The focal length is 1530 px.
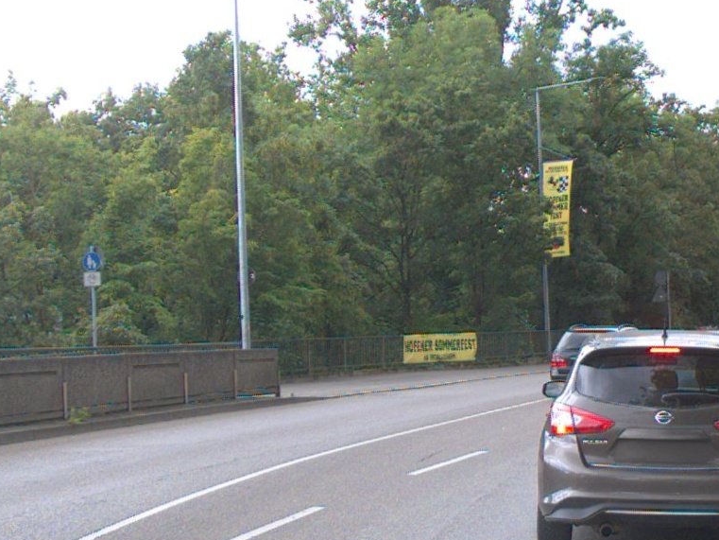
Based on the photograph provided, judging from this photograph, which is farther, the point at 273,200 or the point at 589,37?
the point at 589,37

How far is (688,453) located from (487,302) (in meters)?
47.6

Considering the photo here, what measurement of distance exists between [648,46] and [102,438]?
187ft

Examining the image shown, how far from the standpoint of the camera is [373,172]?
178 feet

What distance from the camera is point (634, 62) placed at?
75.7m

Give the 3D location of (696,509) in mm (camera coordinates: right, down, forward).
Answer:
(2203, 1491, 9787)

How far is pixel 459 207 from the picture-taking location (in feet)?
194

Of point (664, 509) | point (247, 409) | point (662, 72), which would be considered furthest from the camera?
point (662, 72)

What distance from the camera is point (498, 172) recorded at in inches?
2209

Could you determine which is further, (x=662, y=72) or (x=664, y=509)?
(x=662, y=72)

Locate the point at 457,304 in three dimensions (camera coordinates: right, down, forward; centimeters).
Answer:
(434, 145, 6713)

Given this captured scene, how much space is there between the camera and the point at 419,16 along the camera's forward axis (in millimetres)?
72903

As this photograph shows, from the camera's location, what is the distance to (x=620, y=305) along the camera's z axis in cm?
6851

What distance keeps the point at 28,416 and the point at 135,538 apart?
1113cm

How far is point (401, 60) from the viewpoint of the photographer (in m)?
65.6

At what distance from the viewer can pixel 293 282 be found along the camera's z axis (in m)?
46.7

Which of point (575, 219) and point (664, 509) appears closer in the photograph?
point (664, 509)

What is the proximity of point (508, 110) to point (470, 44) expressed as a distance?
5090mm

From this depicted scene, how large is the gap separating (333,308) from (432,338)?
14.9 feet

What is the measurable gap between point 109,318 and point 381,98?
29920mm

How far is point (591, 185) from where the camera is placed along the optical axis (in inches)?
2555

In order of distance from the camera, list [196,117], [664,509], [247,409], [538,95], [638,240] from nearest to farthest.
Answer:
[664,509] < [247,409] < [196,117] < [538,95] < [638,240]

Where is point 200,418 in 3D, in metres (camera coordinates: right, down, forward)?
(-2.62, 2.36, 25.73)
